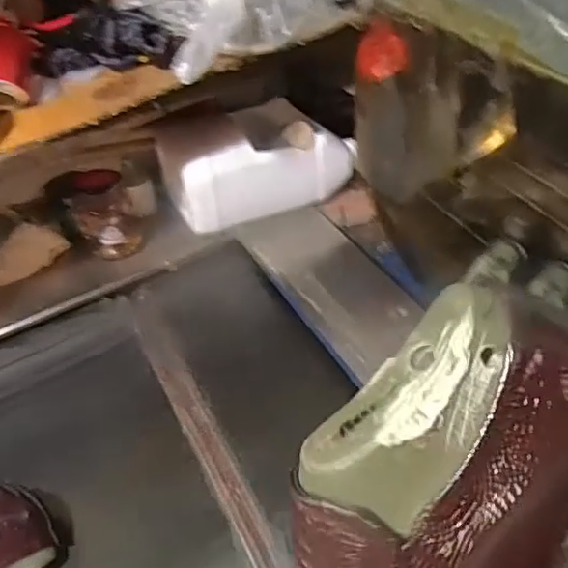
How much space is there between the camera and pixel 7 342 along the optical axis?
811mm

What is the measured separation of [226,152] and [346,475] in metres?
0.663

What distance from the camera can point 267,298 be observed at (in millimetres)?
863

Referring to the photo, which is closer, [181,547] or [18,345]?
[181,547]

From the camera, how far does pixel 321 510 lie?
0.799ft

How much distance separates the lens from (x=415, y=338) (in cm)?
26.0

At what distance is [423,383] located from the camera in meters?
0.242

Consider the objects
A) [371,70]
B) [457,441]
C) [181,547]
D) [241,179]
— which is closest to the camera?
[457,441]

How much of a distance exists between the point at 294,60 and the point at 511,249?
0.489 meters

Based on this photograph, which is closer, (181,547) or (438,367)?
(438,367)

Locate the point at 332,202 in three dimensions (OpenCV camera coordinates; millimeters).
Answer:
(79, -132, 957)

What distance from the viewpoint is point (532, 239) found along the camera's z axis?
2.556 ft

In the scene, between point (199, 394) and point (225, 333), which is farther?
point (225, 333)

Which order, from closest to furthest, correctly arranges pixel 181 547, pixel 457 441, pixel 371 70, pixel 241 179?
pixel 457 441 → pixel 181 547 → pixel 371 70 → pixel 241 179

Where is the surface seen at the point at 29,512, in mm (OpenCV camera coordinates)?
(-253, 227, 596)

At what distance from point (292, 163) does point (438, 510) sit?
70.7cm

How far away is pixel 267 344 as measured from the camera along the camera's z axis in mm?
858

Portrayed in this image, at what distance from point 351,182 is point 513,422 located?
76.8 centimetres

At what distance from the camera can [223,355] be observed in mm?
854

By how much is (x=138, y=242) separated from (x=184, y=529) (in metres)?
0.423

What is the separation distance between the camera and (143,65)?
747mm

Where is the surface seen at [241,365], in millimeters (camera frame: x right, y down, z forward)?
(-62, 117, 854)

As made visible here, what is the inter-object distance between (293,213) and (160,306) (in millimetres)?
258
